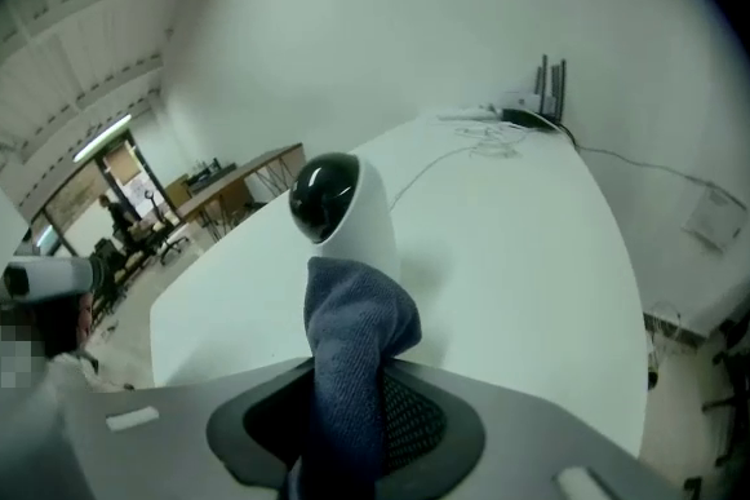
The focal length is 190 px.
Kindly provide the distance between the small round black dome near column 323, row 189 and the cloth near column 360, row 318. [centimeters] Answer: roughly 7.0 cm
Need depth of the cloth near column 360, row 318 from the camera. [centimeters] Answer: roughly 7.9 cm
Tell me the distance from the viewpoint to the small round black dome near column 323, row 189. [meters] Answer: roughly 0.101 m
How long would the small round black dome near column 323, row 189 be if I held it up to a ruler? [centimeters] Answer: roughly 5.3 cm
